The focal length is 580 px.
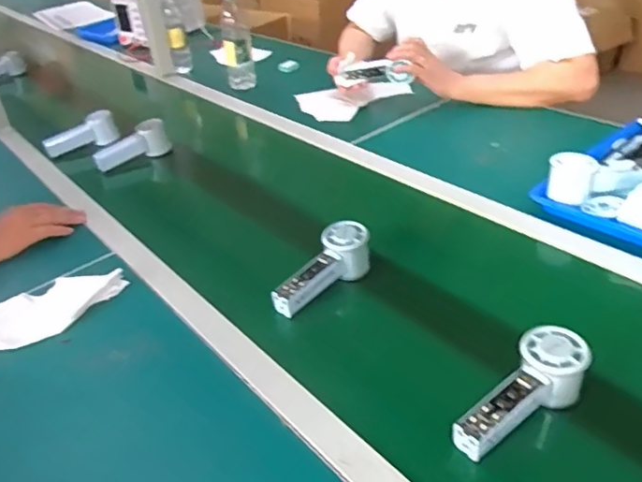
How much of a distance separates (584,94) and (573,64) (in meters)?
0.065

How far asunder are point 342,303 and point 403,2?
84.0cm

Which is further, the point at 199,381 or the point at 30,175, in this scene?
the point at 30,175

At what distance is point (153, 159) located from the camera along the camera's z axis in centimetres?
113.3

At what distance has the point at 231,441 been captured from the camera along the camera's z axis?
2.234ft

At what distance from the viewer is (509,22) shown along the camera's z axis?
1.234 metres

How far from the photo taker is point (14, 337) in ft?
2.292

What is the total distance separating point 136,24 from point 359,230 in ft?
4.492

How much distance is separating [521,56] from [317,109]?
1.407 ft

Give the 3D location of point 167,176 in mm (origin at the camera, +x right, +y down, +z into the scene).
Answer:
(-317, -133, 1184)

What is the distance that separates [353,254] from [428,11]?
768 millimetres

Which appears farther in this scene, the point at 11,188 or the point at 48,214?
the point at 11,188

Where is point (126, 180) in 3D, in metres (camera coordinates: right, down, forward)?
(-0.382, -0.119, 1.119)

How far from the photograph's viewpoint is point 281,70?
4.836 ft

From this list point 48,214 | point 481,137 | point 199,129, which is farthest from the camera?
point 199,129

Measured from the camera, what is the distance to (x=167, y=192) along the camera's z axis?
1.191m

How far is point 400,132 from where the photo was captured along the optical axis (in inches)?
44.69

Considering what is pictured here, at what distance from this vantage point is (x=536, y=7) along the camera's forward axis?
1.208m

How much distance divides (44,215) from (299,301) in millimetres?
438

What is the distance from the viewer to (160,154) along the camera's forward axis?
114.5cm

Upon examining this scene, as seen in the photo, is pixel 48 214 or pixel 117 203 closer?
pixel 48 214

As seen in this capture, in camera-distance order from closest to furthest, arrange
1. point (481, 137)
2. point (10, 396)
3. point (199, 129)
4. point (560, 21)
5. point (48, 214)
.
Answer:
point (10, 396)
point (48, 214)
point (481, 137)
point (560, 21)
point (199, 129)

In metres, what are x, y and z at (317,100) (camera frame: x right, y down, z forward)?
(-0.010, -0.306, 1.286)
